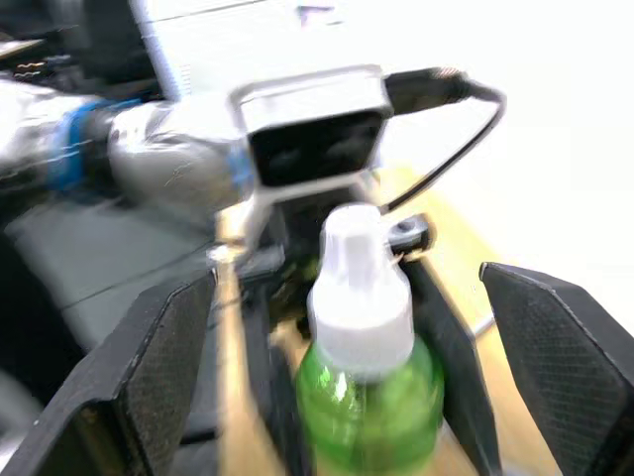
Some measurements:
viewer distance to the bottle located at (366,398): 11 centimetres.
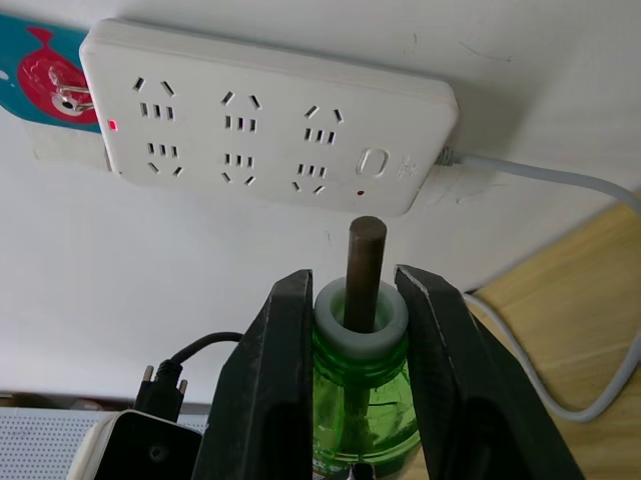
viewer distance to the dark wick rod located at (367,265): 8 centimetres.
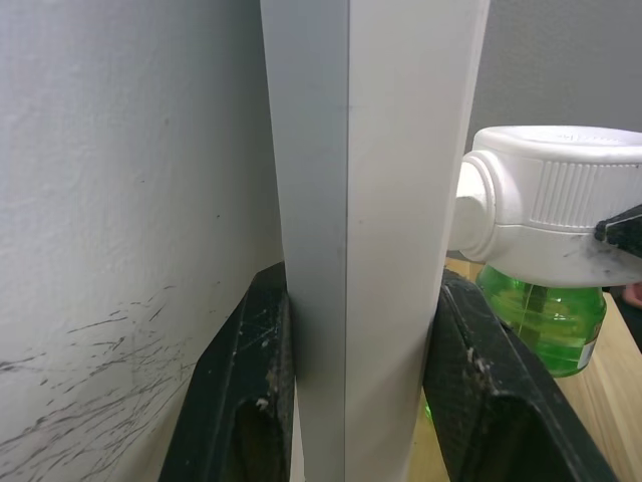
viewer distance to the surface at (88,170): 7 centimetres.
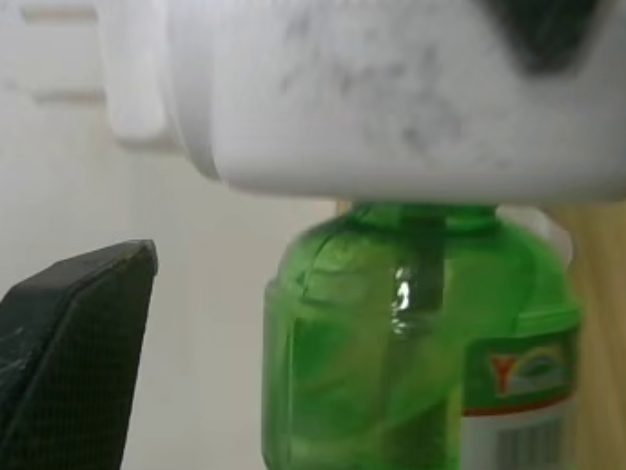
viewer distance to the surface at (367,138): 7 centimetres.
